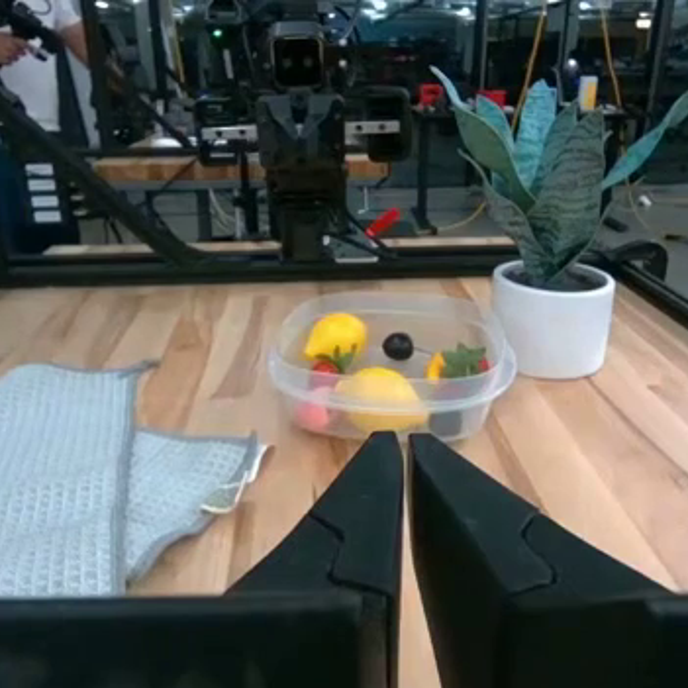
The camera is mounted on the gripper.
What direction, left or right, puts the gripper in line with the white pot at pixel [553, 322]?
right

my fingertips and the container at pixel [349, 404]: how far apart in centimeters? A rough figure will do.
29 cm

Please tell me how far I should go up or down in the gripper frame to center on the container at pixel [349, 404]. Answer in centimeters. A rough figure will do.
11 cm down

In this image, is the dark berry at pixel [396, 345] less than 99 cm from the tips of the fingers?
yes

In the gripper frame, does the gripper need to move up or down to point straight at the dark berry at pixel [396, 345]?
down

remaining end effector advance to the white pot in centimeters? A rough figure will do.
37 cm

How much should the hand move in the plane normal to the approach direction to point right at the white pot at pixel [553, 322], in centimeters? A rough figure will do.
14 cm right; 10 cm down

